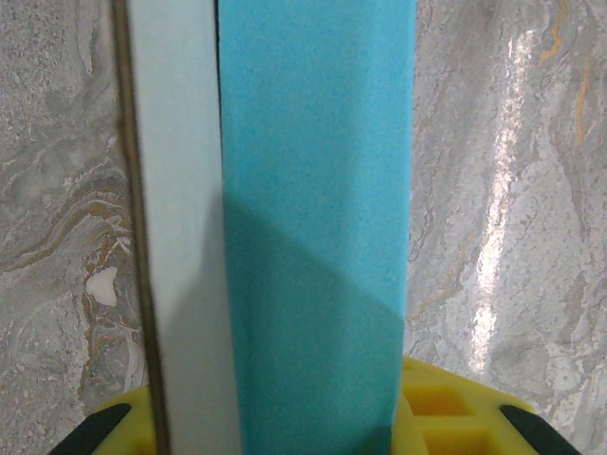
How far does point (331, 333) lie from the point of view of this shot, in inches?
2 in.

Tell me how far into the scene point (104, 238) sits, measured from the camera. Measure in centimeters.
19 cm.

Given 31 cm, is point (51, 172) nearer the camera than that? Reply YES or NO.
YES.

